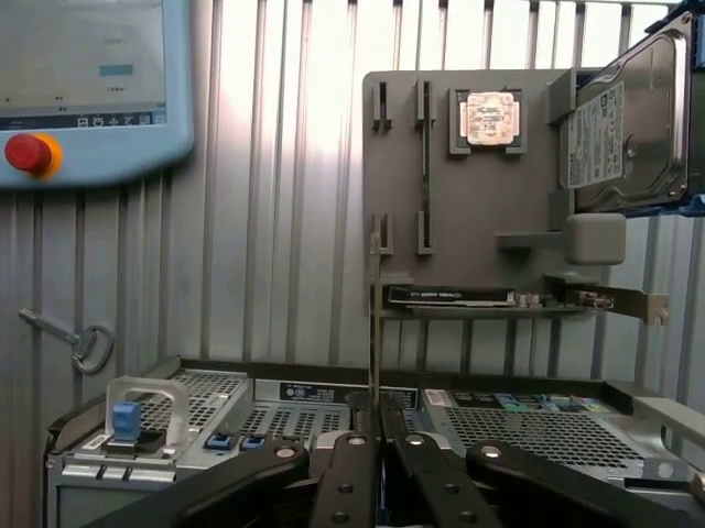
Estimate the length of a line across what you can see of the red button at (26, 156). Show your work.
Physical span ~ 2.7 cm
Endpoints: (20, 169), (36, 138)
Span in the image = sqrt((36 - 20)**2 + (169 - 138)**2) = 35 px
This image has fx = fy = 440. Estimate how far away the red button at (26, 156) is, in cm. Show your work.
Depth = focal length * physical span / span in the image = 440 * 2.7 / 35 = 33.9 cm
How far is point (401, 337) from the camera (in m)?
0.392
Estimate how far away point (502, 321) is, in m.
0.390
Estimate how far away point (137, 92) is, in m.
0.354
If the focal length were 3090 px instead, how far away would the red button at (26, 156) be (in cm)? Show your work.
Depth = focal length * physical span / span in the image = 3090 * 2.7 / 35 = 238.4 cm
